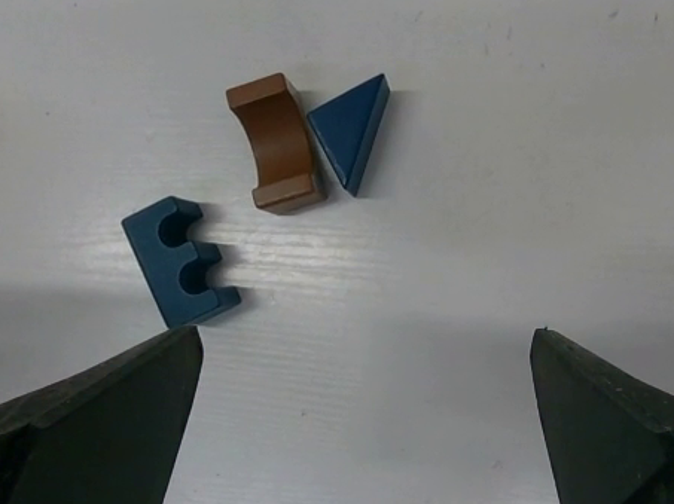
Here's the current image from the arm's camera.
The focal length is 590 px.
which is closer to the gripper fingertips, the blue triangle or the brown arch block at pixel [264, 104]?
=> blue triangle
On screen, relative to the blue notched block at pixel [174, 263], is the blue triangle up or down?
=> up
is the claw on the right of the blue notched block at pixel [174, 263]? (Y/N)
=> Y
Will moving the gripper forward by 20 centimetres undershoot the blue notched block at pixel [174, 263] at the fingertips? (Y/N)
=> N
